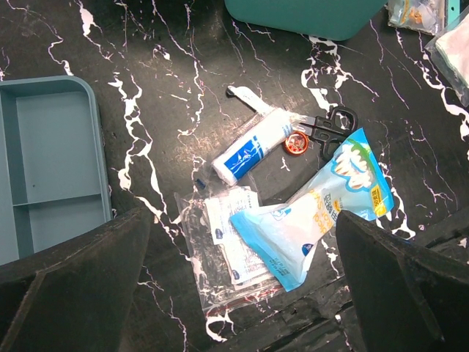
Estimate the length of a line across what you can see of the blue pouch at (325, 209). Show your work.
Physical size ≈ 15.4 cm
Edges: (259, 254), (381, 172)
Size in pixels = √((381 - 259)² + (254 - 172)²) = 147 px
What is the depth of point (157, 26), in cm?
32.2
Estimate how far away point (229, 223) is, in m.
0.30
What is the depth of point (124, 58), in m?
0.31
